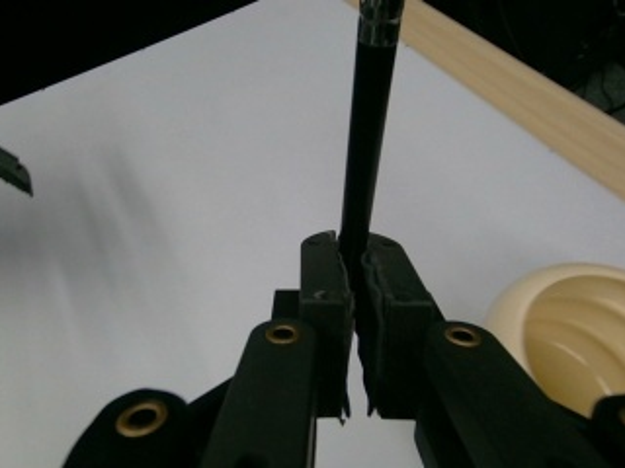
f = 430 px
What is the direct line distance between point [131, 47] and point [331, 180]? Answer in millimetres. Tell me briefly.
411mm or so.
So which is further, the pen @ [370, 137] or point [393, 116]? Tell me briefly.
Point [393, 116] is farther.
Q: distance between point [157, 357] and the pen @ [370, 137]? Answer in millimetres. Tell me briefly.
I get 271mm.
Depth to point [157, 357], please. Answer in millimetres. Tell me briefly.
298mm, roughly.
